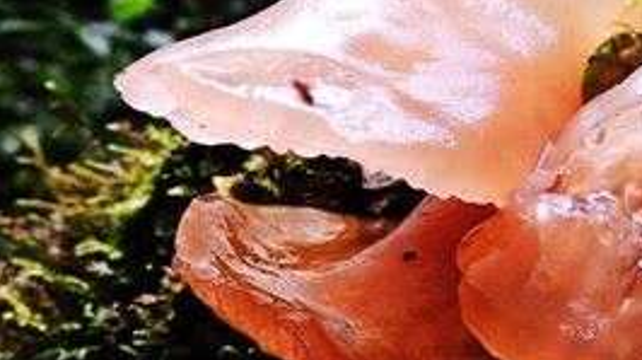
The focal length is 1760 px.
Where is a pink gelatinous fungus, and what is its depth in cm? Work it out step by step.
Location: (401, 68)
Edge pixels: (131, 102), (619, 25)
Apparent span = √((619 − 131)² + (102 − 25)²) = 494 px
Physical span ≈ 5.1 cm
Distance = focal length × physical span ÷ apparent span = 1760 × 5.1 ÷ 494 = 18.2 cm
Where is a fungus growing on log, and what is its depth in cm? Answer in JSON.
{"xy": [575, 252], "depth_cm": 16.4}
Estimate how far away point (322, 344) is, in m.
0.181
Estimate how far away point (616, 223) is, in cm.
16.5
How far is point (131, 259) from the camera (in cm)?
22.6
